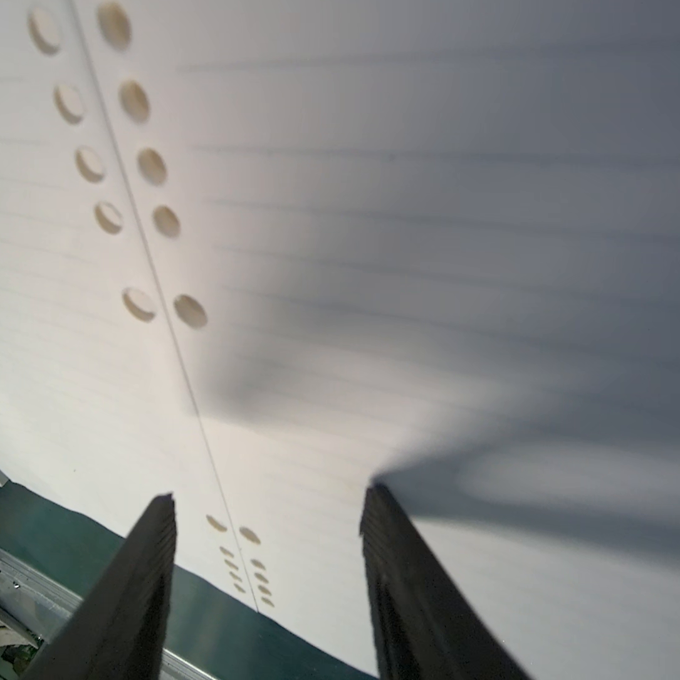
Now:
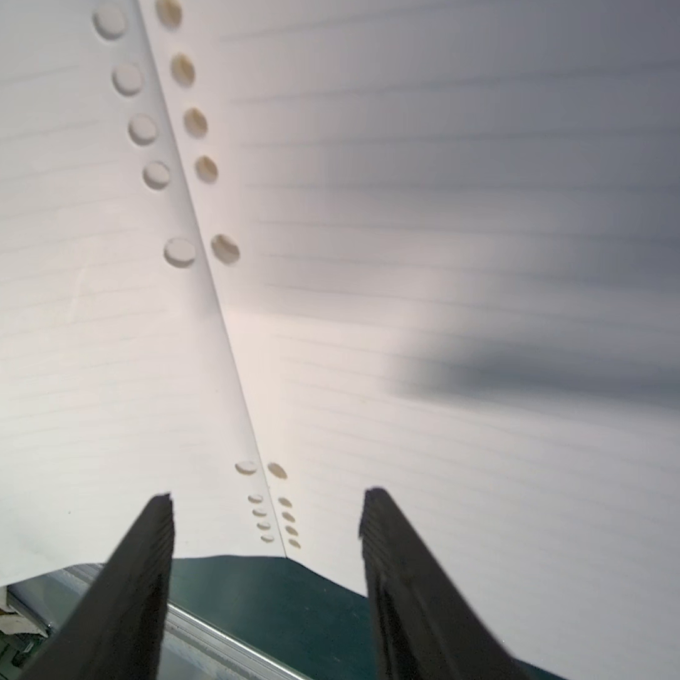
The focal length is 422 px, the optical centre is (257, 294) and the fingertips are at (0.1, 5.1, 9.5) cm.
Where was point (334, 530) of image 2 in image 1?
[305, 597]
